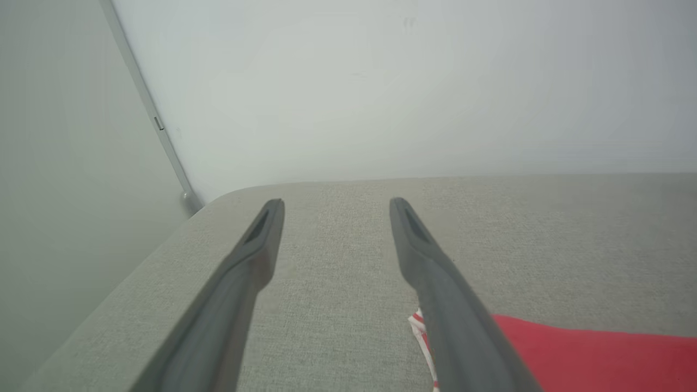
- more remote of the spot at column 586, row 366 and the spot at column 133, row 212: the spot at column 133, row 212
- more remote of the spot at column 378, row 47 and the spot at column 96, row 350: the spot at column 378, row 47
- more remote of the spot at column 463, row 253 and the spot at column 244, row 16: the spot at column 244, row 16
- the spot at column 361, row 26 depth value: 540 mm
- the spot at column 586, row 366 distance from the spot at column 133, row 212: 853 mm
